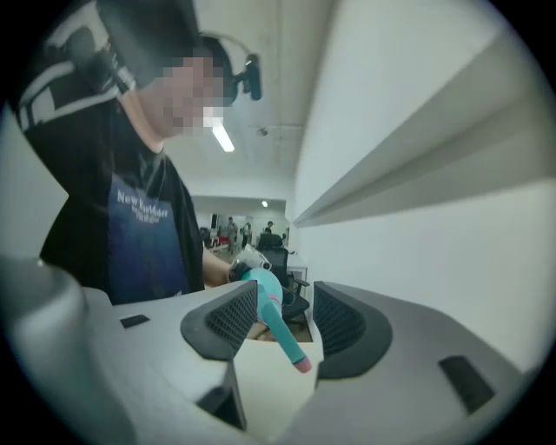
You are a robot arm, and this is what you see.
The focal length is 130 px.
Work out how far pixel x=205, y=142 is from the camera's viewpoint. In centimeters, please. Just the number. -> 287.2
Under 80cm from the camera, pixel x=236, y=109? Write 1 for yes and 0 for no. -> 0
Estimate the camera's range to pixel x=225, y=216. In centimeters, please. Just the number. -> 634.2
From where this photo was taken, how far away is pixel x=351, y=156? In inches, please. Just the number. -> 16.9
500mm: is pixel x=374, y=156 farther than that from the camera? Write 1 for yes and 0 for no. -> 0
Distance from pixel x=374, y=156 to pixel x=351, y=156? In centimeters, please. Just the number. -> 11.3
